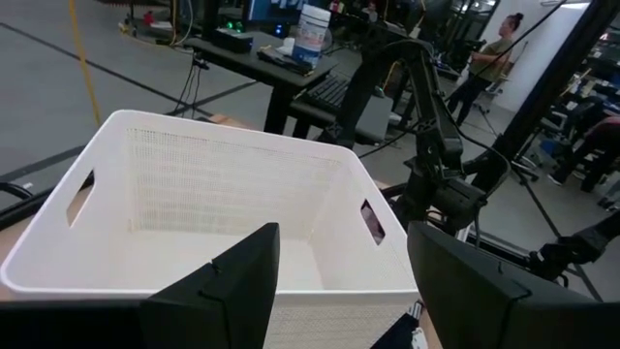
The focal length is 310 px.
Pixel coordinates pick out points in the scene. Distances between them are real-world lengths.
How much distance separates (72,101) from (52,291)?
3.039 metres

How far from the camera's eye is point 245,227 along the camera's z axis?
0.589 m

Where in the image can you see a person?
(496,48)

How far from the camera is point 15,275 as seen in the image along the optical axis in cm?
22.1

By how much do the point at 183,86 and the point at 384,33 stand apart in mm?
3368

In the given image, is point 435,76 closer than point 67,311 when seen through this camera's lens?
No

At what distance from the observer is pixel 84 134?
2244 mm

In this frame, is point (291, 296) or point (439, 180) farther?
point (439, 180)

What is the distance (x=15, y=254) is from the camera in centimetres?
22.4

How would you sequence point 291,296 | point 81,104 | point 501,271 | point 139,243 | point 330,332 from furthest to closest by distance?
point 81,104
point 139,243
point 330,332
point 291,296
point 501,271

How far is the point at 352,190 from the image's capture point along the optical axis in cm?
52.4

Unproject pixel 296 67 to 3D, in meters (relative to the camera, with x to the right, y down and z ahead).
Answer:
(-0.060, -0.421, 1.199)

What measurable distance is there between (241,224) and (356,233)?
0.728ft

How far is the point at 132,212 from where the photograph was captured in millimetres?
511

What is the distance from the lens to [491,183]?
2.277ft

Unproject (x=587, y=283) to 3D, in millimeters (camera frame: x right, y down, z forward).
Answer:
(2505, 966, 2825)

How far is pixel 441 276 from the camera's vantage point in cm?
8.3

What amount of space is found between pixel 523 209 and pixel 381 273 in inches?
151.34
